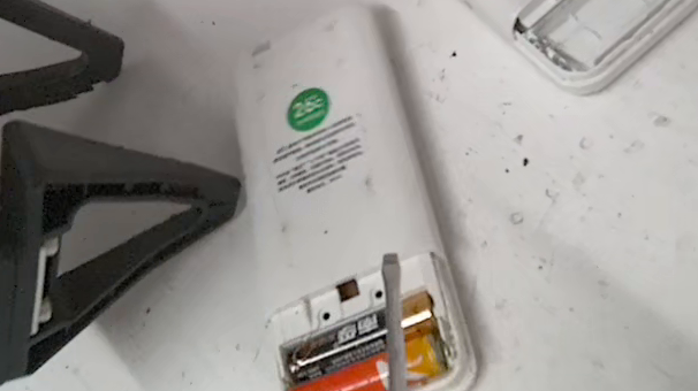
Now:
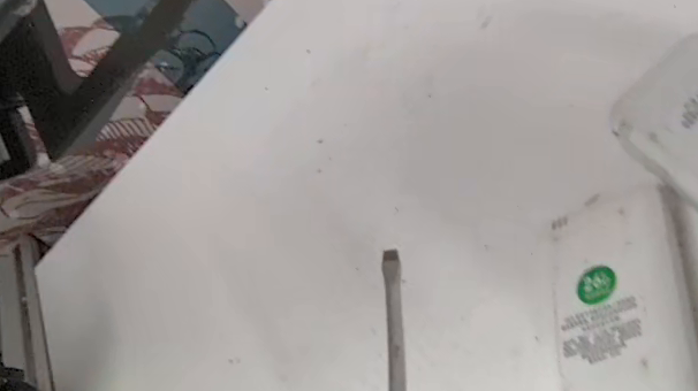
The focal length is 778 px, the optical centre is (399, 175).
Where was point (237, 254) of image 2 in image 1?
out of view
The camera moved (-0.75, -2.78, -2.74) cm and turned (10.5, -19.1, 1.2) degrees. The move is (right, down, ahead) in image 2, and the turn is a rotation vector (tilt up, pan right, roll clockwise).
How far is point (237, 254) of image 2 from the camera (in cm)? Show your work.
Match in image 1: out of view, so can't triangulate
Depth ≈ 46.8 cm
